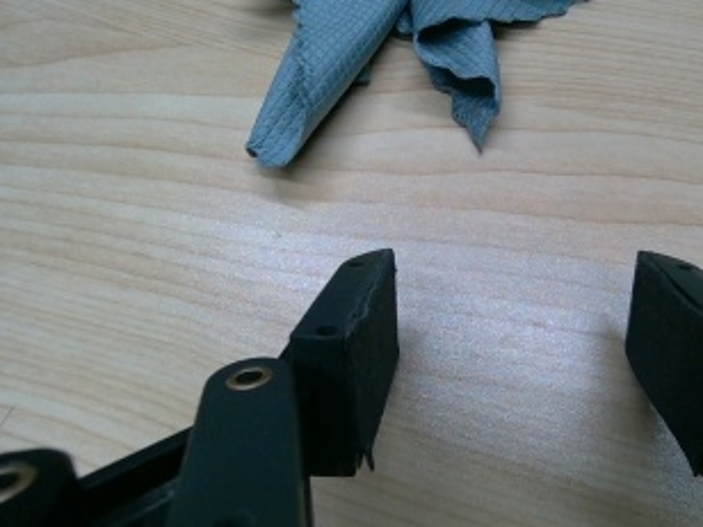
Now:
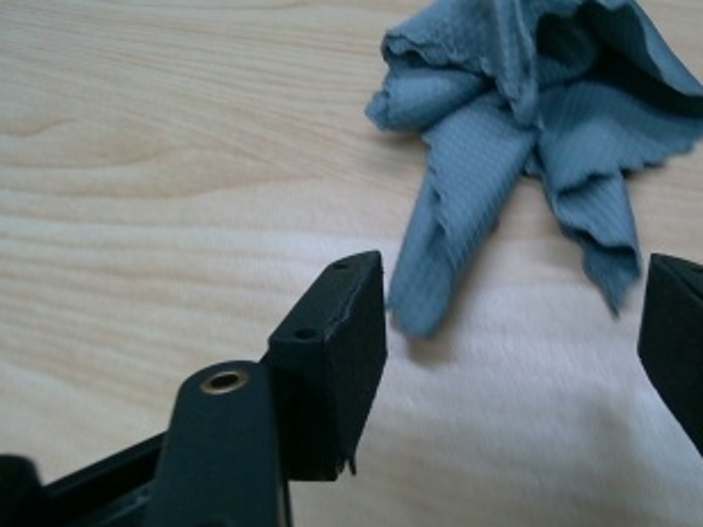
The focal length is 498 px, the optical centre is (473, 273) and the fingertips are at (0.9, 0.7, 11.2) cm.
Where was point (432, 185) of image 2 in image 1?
[298, 37]
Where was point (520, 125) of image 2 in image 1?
out of view
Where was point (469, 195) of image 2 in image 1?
[332, 40]
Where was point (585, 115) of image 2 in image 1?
out of view
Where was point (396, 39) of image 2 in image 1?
out of view
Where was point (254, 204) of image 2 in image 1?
[115, 70]
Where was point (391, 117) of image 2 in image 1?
out of view
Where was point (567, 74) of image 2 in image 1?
out of view
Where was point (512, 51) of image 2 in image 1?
out of view
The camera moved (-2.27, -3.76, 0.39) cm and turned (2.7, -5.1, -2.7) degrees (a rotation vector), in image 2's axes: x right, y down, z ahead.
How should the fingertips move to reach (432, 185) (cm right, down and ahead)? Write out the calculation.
Same point in image 1: (298, 37)
Lens distortion: small
With the camera's turn undone = (298, 37) rotated by (-2.7, 5.1, 2.7) degrees = (360, 64)
Disparity in y = 64 − 185 = -121 px
Pixels from centre = 64 − 273 = -209 px
Depth = (focal length × move down − pixels from centre × move ahead) ÷ disparity = (498 × (-3.76) − (-209) × 0.39) ÷ (-121) = (-1872.48 − (-81.51)) ÷ (-121) = -1790.97 ÷ (-121) = 14.8 cm
Right of the camera = (x − centre x) × depth ÷ focal length = (432 − 473) × 14.8 ÷ 498 = -1.2 cm
Down from the camera = (y − centre y) × depth ÷ focal length = (185 − 273) × 14.8 ÷ 498 = -2.6 cm
From the fingertips = (right, down, depth) − fingertips = (-1.2, -2.6, 14.8) − (0.9, 0.7, 11.2) = (-2.1, -3.3, 3.6) cm
Is that point where the fingertips would close? no
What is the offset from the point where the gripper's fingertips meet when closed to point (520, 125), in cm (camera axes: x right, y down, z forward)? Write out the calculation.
Same point in image 1: out of view, so can't triangulate
Depth ≈ 15.7 cm
Right of the camera = (x − centre x) × depth ÷ focal length = (520 − 473) × 15.7 ÷ 498 = 1.5 cm
Down from the camera = (y − centre y) × depth ÷ focal length = (125 − 273) × 15.7 ÷ 498 = -4.7 cm
From the fingertips = (right, down, depth) − fingertips = (1.5, -4.7, 15.7) − (0.9, 0.7, 11.2) = (0.6, -5.4, 4.5) cm
Is that point where the fingertips would close? no
